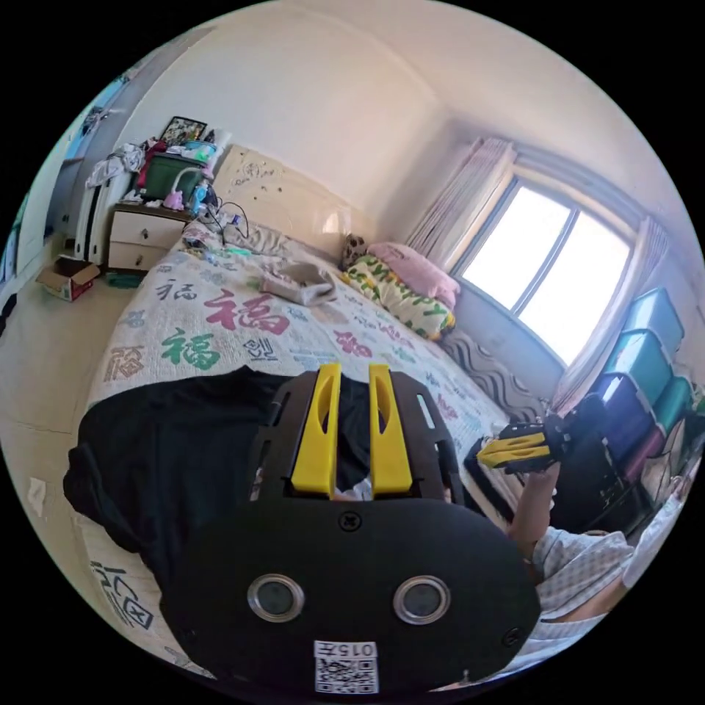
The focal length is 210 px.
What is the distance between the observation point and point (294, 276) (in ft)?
2.673

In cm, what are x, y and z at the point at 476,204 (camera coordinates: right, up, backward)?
(128.0, 164.8, -159.7)

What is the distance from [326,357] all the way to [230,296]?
350mm

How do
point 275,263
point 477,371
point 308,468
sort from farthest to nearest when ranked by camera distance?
point 477,371 > point 275,263 > point 308,468

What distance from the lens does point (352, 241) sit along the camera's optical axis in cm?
200.0

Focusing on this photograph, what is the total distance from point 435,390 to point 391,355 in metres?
0.222

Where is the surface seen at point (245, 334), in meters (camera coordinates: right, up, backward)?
(-0.253, 0.058, -0.433)

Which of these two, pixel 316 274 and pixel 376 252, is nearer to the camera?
pixel 316 274

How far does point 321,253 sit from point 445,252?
1.336m

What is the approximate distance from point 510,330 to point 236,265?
209.2 centimetres

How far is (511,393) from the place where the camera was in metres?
1.242

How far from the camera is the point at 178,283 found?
17.12 inches

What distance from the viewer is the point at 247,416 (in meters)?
0.278

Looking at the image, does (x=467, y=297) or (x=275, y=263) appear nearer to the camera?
(x=275, y=263)

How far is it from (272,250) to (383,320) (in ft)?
2.751

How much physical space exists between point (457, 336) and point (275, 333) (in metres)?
1.522

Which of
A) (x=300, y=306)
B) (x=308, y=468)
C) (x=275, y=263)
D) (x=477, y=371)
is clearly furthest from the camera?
(x=477, y=371)

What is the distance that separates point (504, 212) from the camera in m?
1.629

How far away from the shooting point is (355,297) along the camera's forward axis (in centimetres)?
129.3

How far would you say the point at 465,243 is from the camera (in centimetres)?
191.7

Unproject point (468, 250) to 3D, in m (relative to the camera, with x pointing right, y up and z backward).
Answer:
(1.294, 1.246, -1.965)

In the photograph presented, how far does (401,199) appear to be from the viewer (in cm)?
205.4
